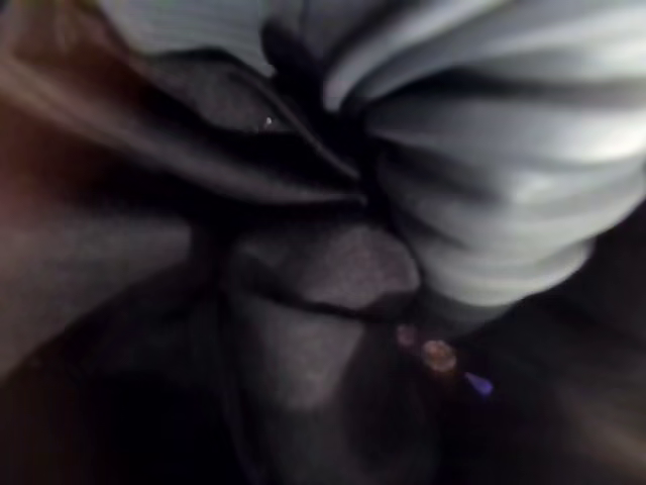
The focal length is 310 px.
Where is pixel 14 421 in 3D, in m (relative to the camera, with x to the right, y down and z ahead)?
(-0.075, 0.039, 0.074)

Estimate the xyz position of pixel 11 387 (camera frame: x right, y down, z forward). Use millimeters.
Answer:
(-78, 31, 76)

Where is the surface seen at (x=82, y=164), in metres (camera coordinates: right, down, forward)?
(-0.066, -0.025, 0.084)

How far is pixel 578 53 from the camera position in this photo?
0.141ft

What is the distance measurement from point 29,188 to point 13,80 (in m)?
0.028

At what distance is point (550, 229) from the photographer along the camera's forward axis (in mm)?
60

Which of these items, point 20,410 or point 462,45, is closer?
point 462,45

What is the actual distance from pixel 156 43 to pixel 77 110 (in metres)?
0.028

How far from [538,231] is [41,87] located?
0.403 feet

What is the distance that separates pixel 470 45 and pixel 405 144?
0.019 metres

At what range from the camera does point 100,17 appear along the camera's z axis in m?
0.083

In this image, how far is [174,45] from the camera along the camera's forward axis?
7.7 centimetres

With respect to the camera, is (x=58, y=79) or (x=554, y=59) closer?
(x=554, y=59)

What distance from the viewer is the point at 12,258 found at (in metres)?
0.076

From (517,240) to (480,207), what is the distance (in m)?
0.011

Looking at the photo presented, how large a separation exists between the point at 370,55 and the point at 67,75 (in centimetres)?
8.3

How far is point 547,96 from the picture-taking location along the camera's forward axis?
4.8 centimetres

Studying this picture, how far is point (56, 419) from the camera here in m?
0.079

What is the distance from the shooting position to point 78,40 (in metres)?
0.083

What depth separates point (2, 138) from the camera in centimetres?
7.9

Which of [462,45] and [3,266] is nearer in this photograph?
[462,45]
